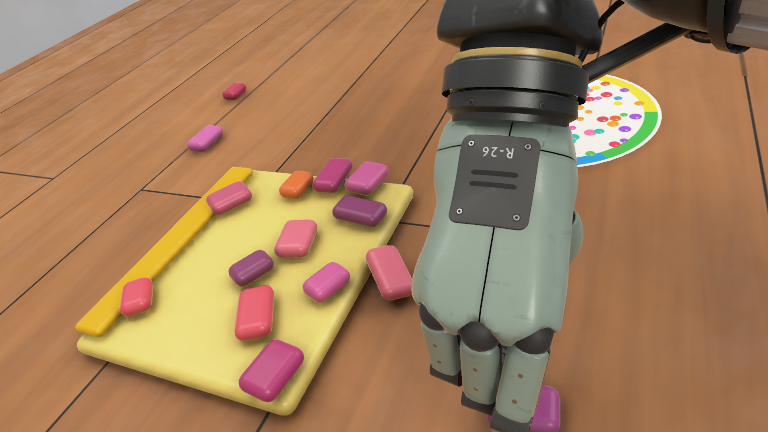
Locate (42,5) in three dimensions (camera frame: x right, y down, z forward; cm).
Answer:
(-83.9, -51.7, 131.5)

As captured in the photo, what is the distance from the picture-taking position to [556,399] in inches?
12.25

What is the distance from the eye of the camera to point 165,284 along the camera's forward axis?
44.7 centimetres

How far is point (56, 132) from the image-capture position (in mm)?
777

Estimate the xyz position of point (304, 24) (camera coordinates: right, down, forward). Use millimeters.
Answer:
(-141, -341, 953)

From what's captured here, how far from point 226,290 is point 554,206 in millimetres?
291

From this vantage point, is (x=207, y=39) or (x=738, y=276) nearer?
(x=738, y=276)

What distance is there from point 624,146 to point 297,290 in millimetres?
327

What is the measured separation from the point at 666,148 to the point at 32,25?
1.43 metres

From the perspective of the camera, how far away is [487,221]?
0.732 feet

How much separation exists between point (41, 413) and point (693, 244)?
49.2 cm

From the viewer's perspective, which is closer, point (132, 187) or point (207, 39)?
point (132, 187)

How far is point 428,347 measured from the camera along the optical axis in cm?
24.6

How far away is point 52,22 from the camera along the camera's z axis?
4.403ft

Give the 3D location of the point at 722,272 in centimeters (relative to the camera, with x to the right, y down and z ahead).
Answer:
(23.6, 3.9, 37.4)

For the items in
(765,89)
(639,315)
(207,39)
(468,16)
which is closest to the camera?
(468,16)

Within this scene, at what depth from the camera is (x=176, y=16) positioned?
114.7 centimetres

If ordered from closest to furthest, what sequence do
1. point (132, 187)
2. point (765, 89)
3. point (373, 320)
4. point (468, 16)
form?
point (468, 16)
point (373, 320)
point (765, 89)
point (132, 187)

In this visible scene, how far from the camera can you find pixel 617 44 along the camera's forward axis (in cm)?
67.3

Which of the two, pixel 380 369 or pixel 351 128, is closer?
pixel 380 369

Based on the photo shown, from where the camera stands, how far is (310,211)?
19.27 inches

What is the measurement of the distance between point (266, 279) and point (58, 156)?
0.46 m

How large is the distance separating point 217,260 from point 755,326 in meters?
0.40
